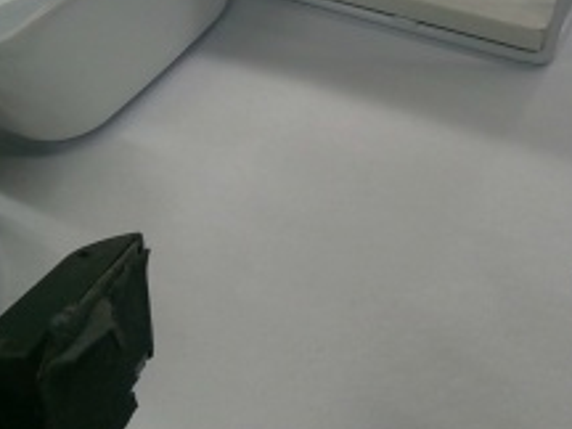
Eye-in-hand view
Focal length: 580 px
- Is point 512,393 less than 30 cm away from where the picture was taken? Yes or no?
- yes
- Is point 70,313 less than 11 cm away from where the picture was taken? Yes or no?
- yes
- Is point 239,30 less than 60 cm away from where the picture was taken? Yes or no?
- yes
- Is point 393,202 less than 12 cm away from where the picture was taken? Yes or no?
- no
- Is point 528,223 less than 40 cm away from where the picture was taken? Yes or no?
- yes
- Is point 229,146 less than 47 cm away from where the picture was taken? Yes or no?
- yes
